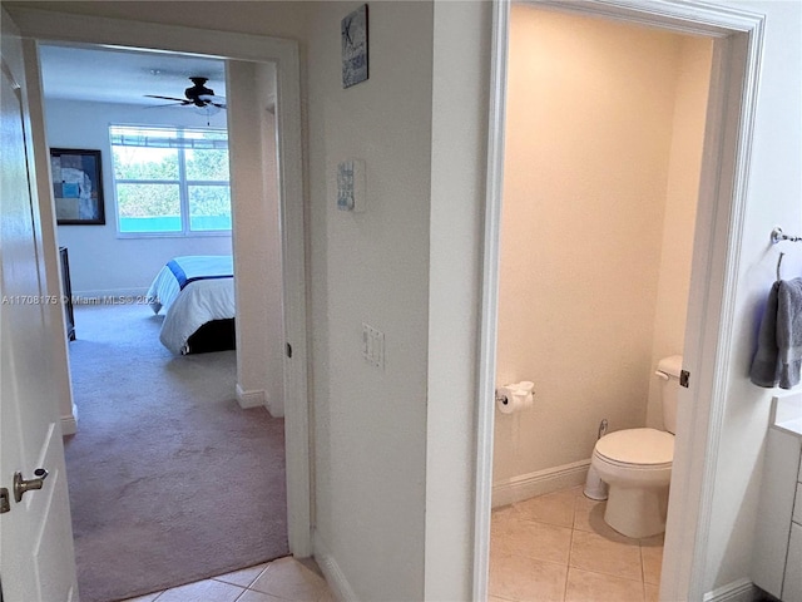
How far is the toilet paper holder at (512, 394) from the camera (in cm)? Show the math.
Opposite edges: (495, 397), (534, 389)
Actual span: about 18.2 cm
Apparent span = sqrt((534 - 495)^2 + (397 - 389)^2) = 40 px
Focal length: about 600 px
Depth = focal length * actual span / apparent span = 600 * 18.2 / 40 = 273.0 cm
